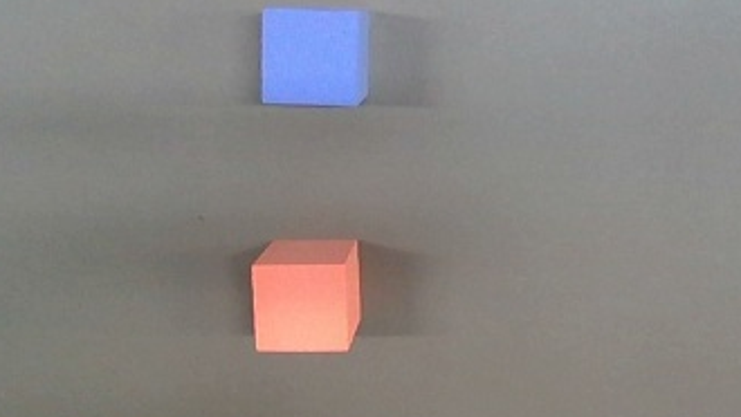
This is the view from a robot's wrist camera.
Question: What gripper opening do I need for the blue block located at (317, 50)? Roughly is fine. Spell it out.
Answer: Six centimetres.

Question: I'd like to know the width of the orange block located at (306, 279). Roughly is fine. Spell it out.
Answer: Seven centimetres.

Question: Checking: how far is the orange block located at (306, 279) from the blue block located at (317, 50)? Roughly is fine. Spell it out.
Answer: Fifteen centimetres.

